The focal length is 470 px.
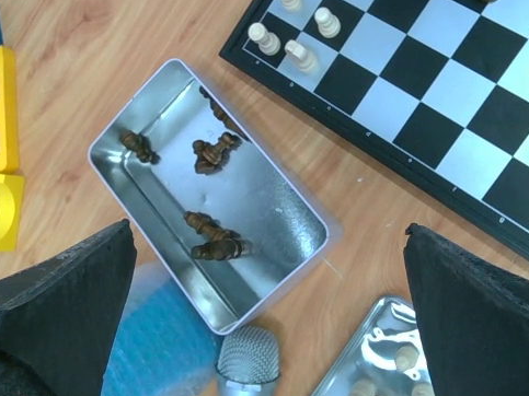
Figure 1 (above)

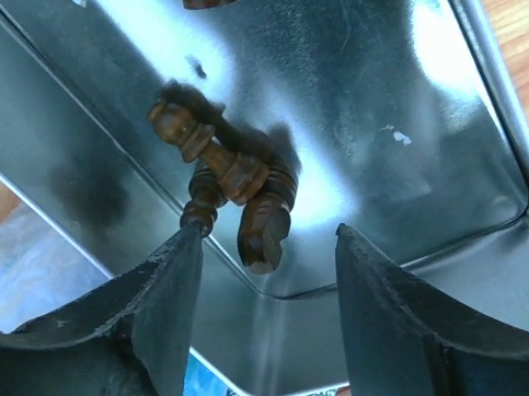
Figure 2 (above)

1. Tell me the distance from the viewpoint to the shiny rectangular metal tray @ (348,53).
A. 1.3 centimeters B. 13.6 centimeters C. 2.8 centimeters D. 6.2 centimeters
B
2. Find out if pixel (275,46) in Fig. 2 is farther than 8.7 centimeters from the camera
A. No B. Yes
B
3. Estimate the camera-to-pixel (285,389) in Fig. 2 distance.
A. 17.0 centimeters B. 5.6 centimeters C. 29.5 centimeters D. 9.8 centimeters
A
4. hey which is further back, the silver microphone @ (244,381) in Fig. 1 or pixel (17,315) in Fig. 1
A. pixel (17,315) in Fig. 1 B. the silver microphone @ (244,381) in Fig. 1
B
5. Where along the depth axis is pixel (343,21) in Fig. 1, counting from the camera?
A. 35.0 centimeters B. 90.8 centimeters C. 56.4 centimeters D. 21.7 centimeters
A
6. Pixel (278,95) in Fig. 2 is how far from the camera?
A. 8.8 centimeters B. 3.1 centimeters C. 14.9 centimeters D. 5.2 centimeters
C
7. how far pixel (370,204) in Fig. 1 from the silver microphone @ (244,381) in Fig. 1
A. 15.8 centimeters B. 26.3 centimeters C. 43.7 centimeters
A
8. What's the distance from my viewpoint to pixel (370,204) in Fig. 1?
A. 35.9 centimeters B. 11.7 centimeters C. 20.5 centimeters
A
